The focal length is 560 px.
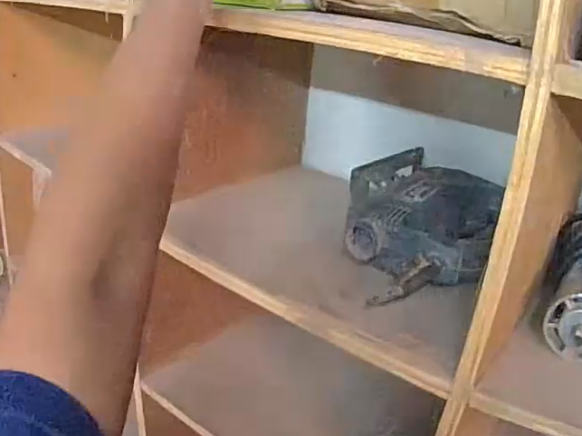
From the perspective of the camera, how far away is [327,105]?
747 mm

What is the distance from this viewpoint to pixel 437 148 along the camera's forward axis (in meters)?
0.666

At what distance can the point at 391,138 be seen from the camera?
0.702 metres

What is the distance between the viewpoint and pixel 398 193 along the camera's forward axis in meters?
0.535

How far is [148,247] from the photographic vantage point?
0.299 metres

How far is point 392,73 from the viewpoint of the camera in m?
0.680

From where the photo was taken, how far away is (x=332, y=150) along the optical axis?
0.750 metres

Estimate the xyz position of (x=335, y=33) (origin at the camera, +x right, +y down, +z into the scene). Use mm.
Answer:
(30, -125, 361)

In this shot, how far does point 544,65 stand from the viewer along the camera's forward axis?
0.935 ft

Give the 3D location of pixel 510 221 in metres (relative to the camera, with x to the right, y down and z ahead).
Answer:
(0.136, 0.005, 0.327)

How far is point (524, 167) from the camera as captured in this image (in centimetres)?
31.2

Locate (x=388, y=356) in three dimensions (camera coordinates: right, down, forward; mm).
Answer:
(75, 110, 425)
